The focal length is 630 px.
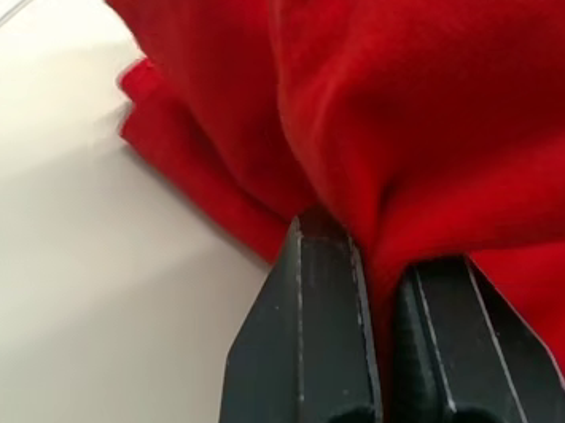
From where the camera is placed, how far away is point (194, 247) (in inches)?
5.95

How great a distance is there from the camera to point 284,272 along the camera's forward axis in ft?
0.232

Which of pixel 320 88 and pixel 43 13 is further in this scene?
pixel 43 13

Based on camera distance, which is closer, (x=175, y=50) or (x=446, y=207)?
(x=446, y=207)

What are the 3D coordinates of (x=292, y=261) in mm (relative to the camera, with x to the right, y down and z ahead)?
(1, 5, 71)

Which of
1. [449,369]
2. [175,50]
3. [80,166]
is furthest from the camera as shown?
[80,166]

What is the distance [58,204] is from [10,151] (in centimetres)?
2.2

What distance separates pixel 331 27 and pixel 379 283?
0.031 meters

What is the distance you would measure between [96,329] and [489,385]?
9.8 cm

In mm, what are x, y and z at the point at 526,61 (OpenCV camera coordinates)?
(26, -16, 64)

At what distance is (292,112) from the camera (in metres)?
0.079

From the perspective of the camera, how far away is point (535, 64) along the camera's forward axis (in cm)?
6.4

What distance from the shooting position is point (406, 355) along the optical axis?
2.67 inches

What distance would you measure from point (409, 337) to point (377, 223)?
1.4cm

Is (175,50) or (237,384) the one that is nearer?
(237,384)

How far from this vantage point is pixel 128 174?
16.2 cm

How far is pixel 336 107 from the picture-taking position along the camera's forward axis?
0.070m

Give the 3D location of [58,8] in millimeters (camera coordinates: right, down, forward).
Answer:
(-71, -64, 194)

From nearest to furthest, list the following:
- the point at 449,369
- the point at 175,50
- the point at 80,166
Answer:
the point at 449,369 < the point at 175,50 < the point at 80,166

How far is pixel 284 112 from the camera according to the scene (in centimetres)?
8.1

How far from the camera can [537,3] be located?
0.062 metres

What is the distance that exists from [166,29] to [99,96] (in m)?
0.067
